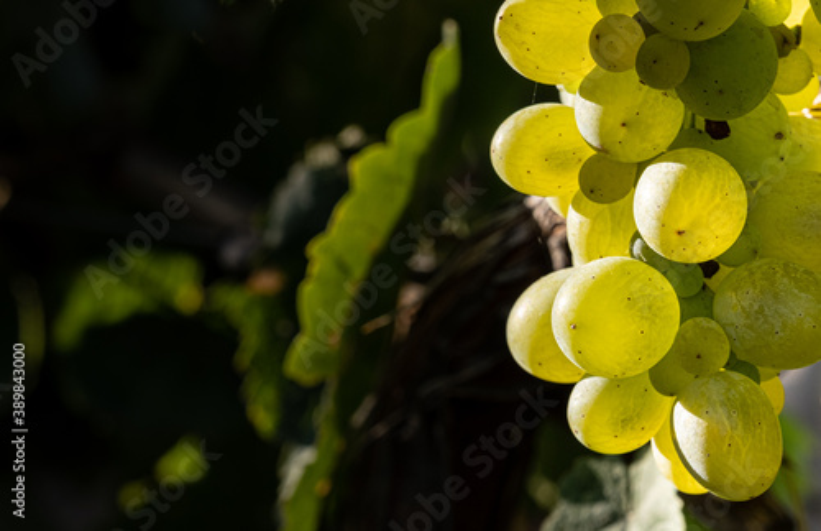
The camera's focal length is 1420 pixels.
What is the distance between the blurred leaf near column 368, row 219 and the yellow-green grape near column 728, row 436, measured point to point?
10.5 cm
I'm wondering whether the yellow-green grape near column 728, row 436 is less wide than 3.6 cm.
yep
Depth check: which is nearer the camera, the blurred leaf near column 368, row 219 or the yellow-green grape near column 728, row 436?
the yellow-green grape
